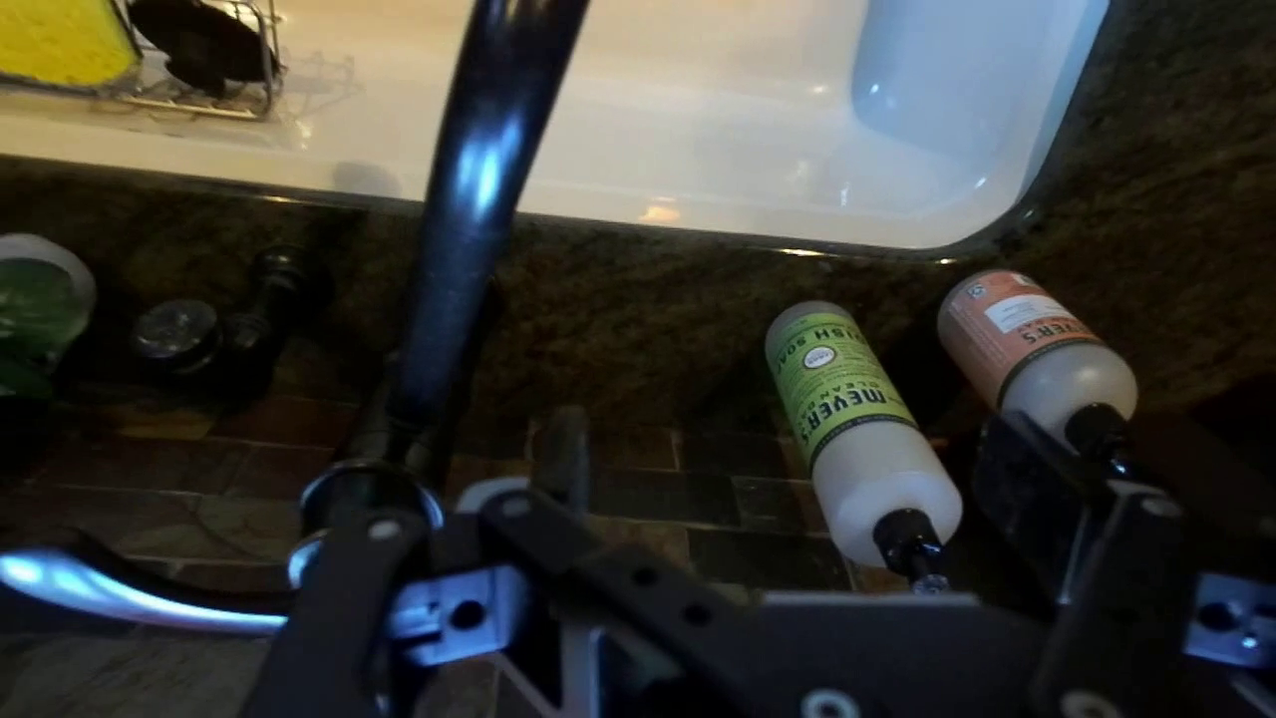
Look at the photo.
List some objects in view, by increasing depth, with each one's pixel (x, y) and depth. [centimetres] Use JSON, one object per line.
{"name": "black faucet", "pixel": [514, 56], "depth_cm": 14.9}
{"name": "black soap dispenser", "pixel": [182, 341], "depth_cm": 32.4}
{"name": "orange soap bottle", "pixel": [1016, 344], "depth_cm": 40.9}
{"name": "yellow sponge", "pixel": [65, 43], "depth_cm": 42.7}
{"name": "metal wire sponge holder", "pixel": [152, 85], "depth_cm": 47.7}
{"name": "white sink", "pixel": [885, 124], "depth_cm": 58.6}

